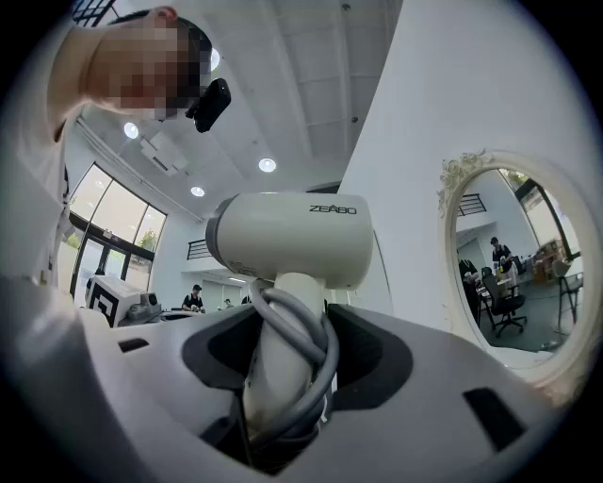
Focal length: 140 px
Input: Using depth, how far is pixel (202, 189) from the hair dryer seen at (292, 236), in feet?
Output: 20.3
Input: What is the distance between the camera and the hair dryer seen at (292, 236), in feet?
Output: 0.3
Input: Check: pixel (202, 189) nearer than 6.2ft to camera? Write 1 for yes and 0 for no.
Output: 0
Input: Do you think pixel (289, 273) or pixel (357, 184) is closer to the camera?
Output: pixel (289, 273)
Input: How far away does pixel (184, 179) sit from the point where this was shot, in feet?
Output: 13.6
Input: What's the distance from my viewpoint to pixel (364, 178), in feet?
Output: 4.5
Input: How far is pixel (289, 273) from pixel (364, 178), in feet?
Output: 5.2
